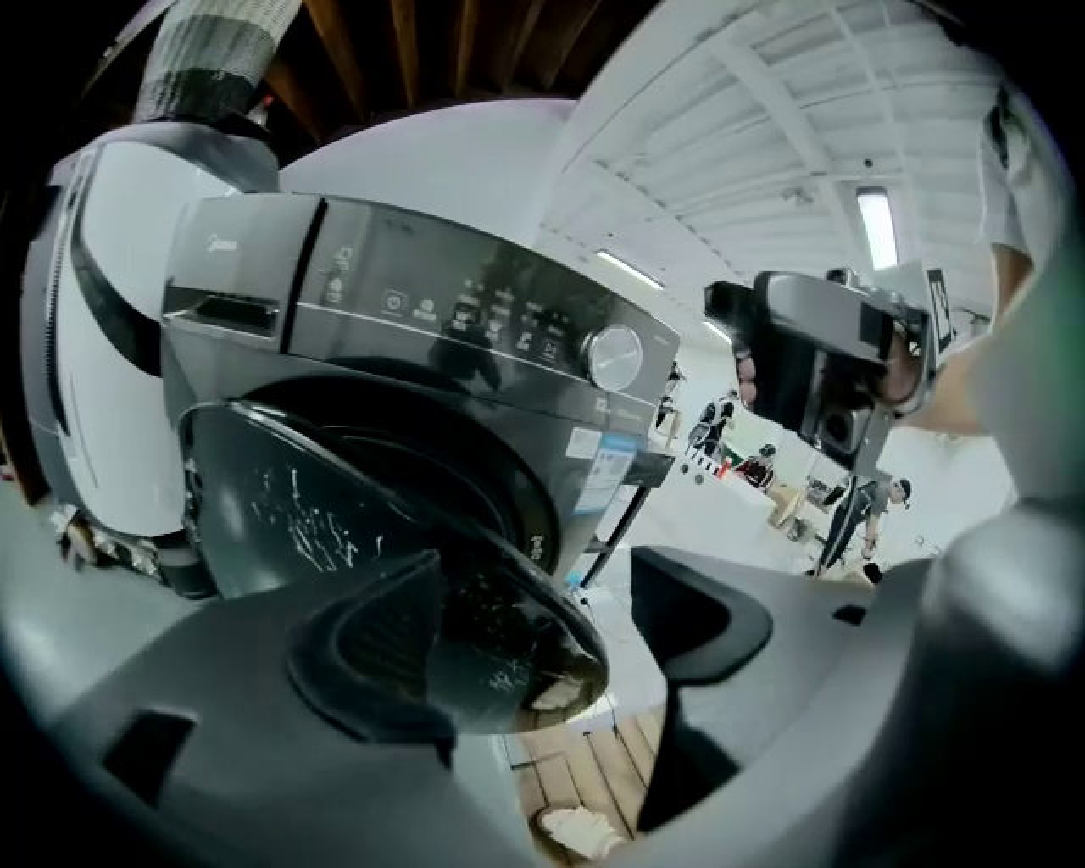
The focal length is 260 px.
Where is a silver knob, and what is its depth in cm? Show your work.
Location: (614, 356)
Endpoints: (615, 326), (615, 390)
Apparent span = 390 - 326 = 64 px
Physical span ≈ 6.3 cm
Depth = focal length * physical span / apparent span = 260 * 6.3 / 64 = 25.6 cm
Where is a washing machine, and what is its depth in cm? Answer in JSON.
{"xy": [426, 339], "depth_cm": 19.0}
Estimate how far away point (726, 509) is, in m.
2.076
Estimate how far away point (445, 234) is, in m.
0.165
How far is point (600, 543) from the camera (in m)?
1.161
